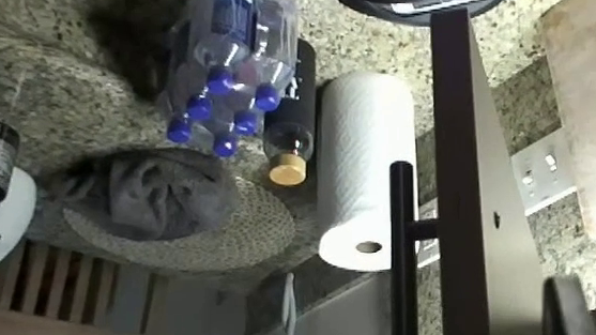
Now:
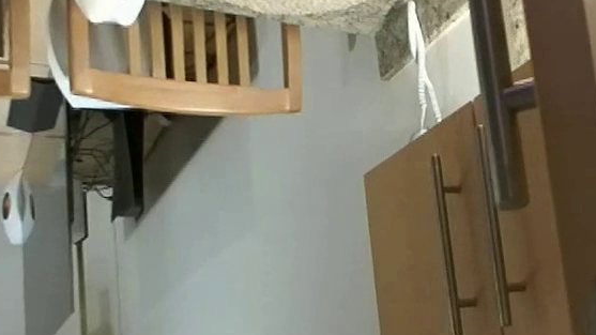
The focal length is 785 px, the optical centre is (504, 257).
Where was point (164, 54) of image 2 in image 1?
[15, 285]
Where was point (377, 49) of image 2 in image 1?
[246, 310]
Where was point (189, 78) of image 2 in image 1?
[38, 313]
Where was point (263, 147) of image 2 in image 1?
out of view
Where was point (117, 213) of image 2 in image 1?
out of view
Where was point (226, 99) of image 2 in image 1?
out of view
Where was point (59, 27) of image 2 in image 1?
out of view
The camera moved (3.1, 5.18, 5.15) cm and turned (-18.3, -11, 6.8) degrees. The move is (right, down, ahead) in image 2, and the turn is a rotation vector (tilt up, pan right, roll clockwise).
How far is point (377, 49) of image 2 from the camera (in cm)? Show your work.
Match in image 1: (246, 310)
Lens distortion: small
Without the rotation = (246, 310) rotated by (18.3, 11, -6.8) degrees = (395, 79)
Disparity in y = 79 - 49 = 30 px
Pixels from centre = 79 - 257 = -178 px
Depth = (focal length * move down - pixels from centre * move ahead) / disparity = (785 * 5.18 - (-178) * 5.15) / 30 = (4066.3 - (-916.7)) / 30 = 4983 / 30 = 166.1 cm
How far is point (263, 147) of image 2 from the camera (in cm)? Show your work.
Match in image 1: out of view, so can't triangulate
Depth by eye: about 230.1 cm
